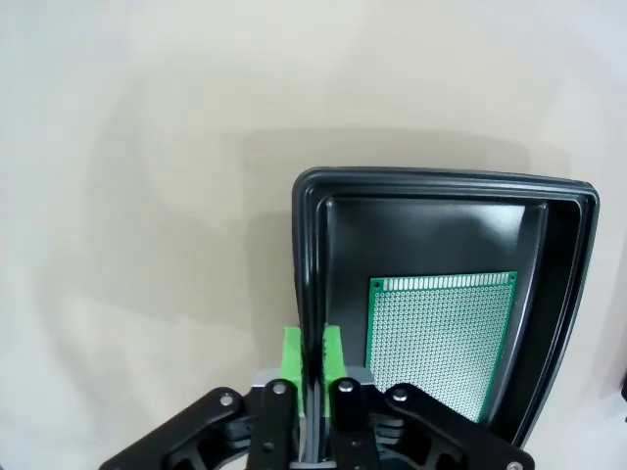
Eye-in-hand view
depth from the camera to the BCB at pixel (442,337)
6.4 in

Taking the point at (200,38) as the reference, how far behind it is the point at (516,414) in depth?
1.3 in

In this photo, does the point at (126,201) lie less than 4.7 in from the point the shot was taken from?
No

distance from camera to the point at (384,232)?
5.8 in

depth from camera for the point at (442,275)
6.1 in

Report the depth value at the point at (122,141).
5.6 in

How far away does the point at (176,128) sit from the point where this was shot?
5.6 in

